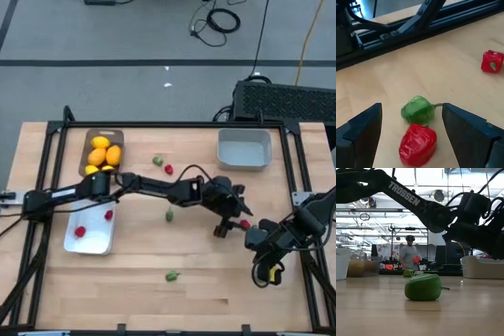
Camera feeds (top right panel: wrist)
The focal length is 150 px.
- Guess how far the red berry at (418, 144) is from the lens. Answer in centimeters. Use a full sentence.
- From the lens, the red berry at (418, 144) is about 11.4cm away.
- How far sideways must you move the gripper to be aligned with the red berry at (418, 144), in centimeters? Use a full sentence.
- The sideways correction needed to align the end effector with the red berry at (418, 144) is 0.4cm right.
